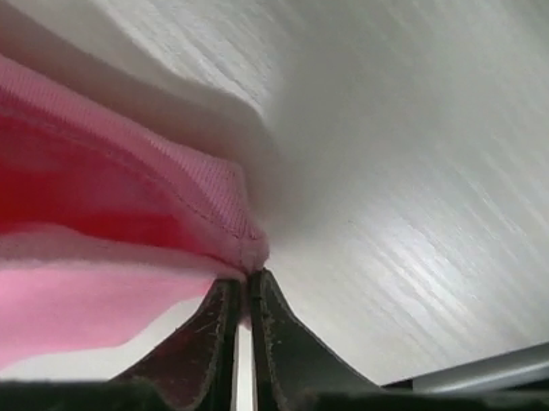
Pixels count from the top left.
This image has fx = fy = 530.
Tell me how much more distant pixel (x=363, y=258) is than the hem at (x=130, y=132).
roughly 0.025 m
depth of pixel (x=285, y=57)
roughly 0.114 m
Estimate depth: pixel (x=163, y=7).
roughly 0.110 m
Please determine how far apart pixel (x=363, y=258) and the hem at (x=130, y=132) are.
roughly 0.074 m
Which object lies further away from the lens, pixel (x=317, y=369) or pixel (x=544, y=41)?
pixel (x=544, y=41)
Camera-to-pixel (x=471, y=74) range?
roughly 0.111 m
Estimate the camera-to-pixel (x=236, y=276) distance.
roughly 0.148 m
